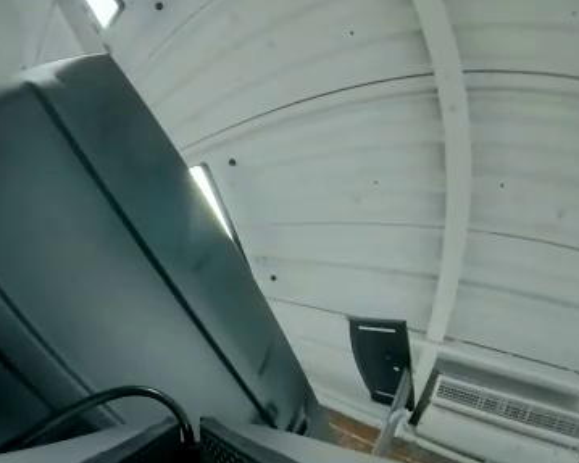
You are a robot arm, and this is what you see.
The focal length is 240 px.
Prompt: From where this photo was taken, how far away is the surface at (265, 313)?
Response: 32.2 centimetres.

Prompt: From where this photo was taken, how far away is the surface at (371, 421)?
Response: 194.6 centimetres.

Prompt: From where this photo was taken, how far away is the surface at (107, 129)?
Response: 19.1 centimetres.

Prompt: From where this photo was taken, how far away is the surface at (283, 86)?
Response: 135.4 centimetres.

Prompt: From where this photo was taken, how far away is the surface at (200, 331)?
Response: 20.9 centimetres.

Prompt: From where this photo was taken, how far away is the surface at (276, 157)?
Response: 159.4 centimetres.

